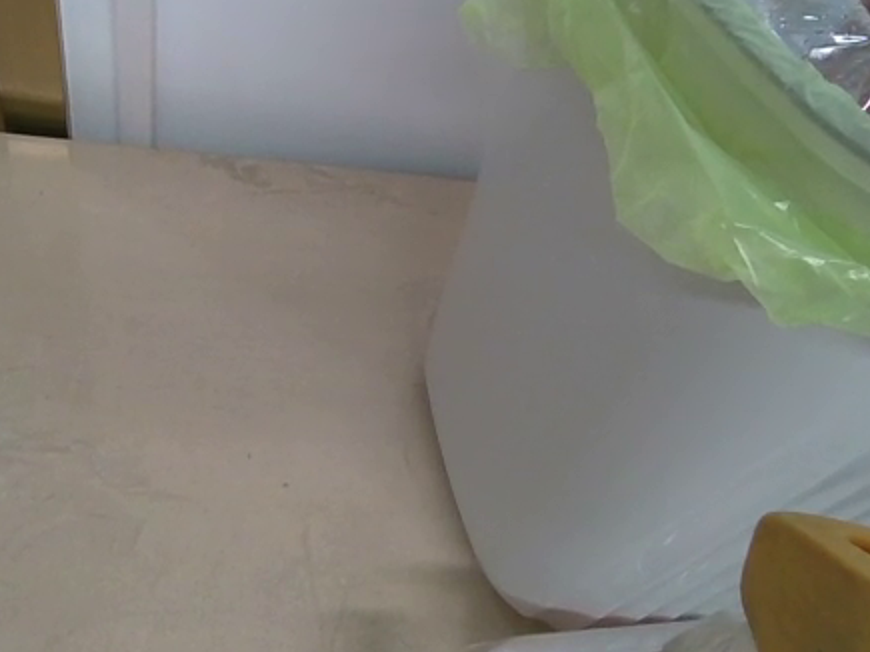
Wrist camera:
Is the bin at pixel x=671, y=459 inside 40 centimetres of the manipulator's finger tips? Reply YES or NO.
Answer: YES.
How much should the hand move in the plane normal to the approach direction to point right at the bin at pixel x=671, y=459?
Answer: Right by 10.1 centimetres, then down by 8.8 centimetres.
